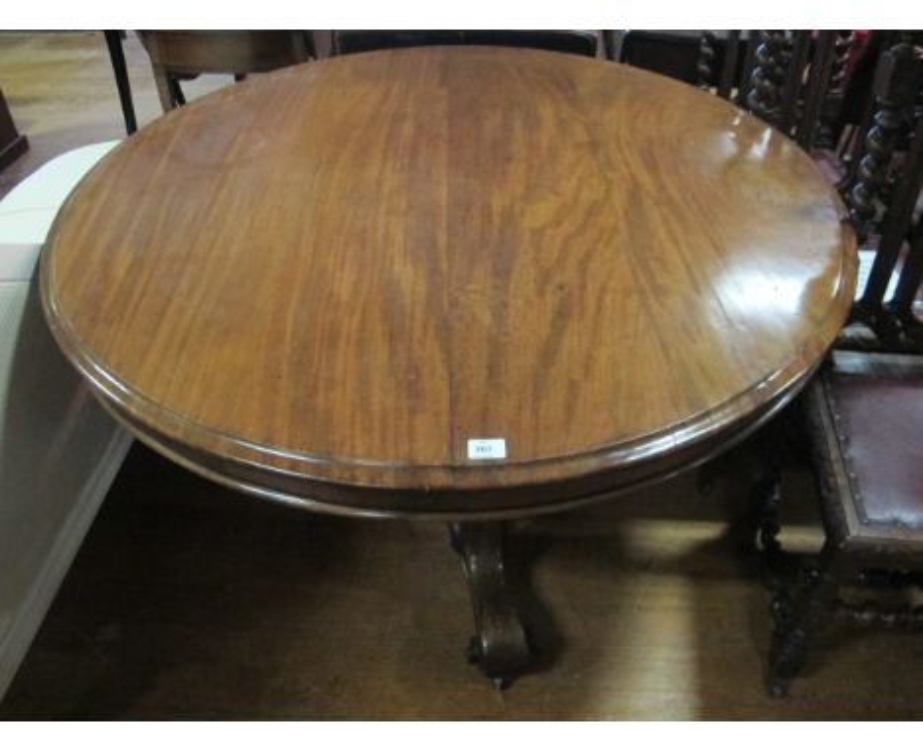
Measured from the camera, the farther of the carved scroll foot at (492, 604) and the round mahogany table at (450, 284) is the carved scroll foot.
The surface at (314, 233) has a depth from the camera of 4.9 ft.
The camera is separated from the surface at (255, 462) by 4.0 ft.
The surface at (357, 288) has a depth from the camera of 4.5 ft.
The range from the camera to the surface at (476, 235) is 4.8 ft.
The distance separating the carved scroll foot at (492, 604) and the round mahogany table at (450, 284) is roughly 2.3 ft.
